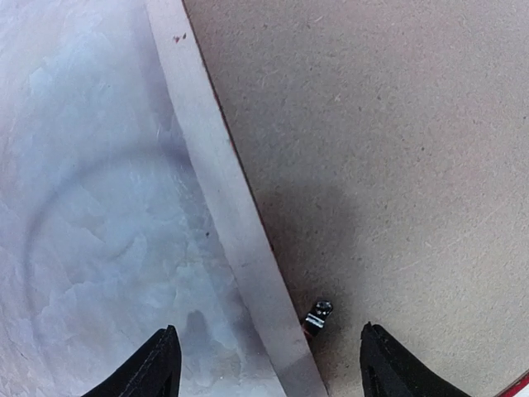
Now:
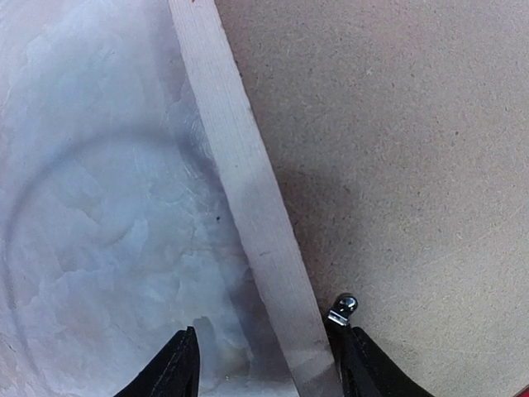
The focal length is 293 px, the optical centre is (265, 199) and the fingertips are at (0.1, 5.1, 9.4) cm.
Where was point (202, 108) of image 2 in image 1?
[188, 141]
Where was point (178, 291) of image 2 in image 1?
[175, 299]
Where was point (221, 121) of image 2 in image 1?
[204, 151]
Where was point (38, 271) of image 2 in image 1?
[48, 284]
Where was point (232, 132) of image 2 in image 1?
[214, 161]
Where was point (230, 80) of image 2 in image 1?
[211, 114]
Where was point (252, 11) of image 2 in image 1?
[230, 47]
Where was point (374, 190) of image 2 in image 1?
[343, 206]
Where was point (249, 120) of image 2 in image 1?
[228, 150]
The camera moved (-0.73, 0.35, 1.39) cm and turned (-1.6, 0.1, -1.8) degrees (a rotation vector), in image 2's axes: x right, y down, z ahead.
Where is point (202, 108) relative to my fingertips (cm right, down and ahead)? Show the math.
In image 1: (188, 141)
Lens distortion: small
Corrected for the turn = (188, 141) rotated by (1.6, -0.1, 1.8) degrees = (189, 130)
Shift in y = 130 - 108 = 22 px
Pixels from centre = 130 - 199 = -69 px
Depth = (focal length × move down - pixels from centre × move ahead) / shift = (293 × 0.35 - (-69) × 1.39) / 22 = (102.55 - (-95.91)) / 22 = 198.46 / 22 = 9.0 cm
Right of the camera = (x - centre x) × depth / focal length = (202 - 265) × 9.0 / 293 = -1.9 cm
Down from the camera = (y - centre y) × depth / focal length = (108 - 199) × 9.0 / 293 = -2.8 cm
From the fingertips = (right, down, depth) - fingertips = (-1.9, -2.8, 9.0) - (0.1, 5.1, 9.4) = (-2.0, -7.9, -0.4) cm
Between the fingers? no
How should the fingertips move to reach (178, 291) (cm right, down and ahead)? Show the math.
In image 1: (175, 299)
Lens distortion: small
Corrected for the turn = (175, 299) rotated by (1.6, -0.1, 1.8) degrees = (172, 287)
Shift in x = 172 - 178 = -6 px, too small to triangulate
Depth by eye ≈ 10.6 cm
Right of the camera ≈ -3.3 cm
Down from the camera ≈ 3.6 cm
From the fingertips = (right, down, depth) - fingertips = (-3.3, 3.6, 10.6) - (0.1, 5.1, 9.4) = (-3.4, -1.5, 1.2) cm
Between the fingers? no
